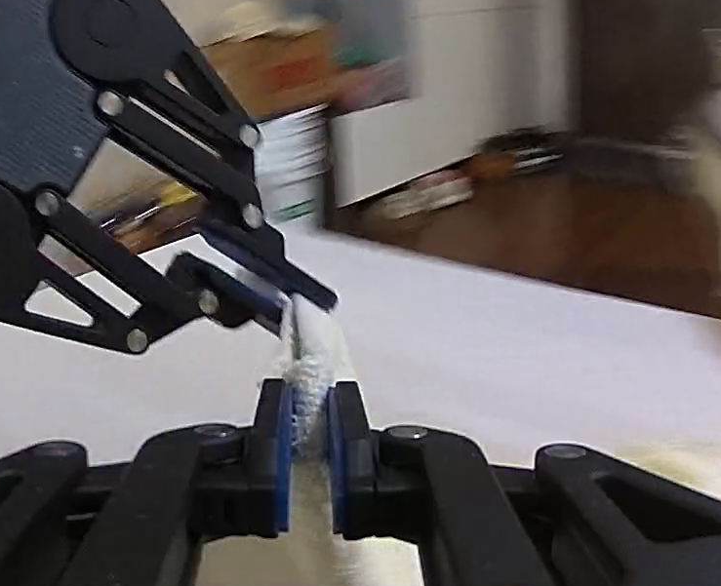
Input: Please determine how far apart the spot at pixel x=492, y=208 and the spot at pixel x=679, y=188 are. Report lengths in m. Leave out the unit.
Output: 0.843
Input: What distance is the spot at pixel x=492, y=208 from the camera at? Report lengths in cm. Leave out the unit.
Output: 274.0
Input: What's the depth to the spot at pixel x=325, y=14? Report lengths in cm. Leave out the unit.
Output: 259.7
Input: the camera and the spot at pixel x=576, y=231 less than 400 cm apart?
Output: Yep.
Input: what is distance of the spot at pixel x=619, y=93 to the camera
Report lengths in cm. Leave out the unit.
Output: 330.0
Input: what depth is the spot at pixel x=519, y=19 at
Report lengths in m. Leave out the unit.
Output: 3.143
